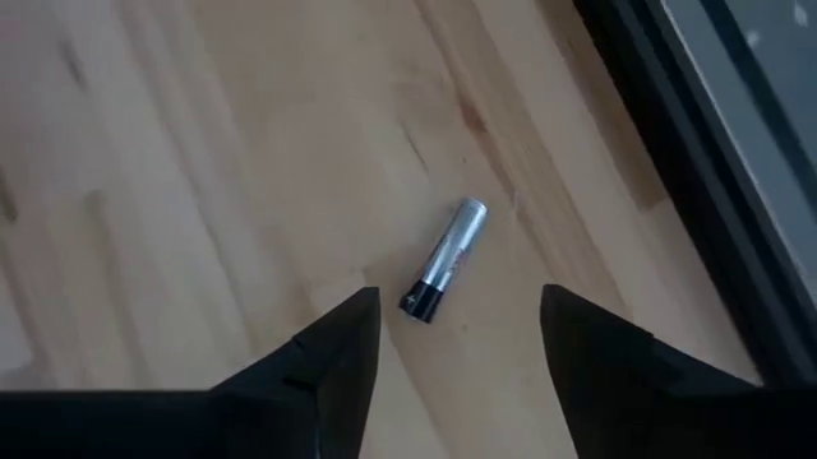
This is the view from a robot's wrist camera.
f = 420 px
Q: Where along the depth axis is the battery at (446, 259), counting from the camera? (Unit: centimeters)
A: 15.5 centimetres
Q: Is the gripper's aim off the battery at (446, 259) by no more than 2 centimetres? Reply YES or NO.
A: YES
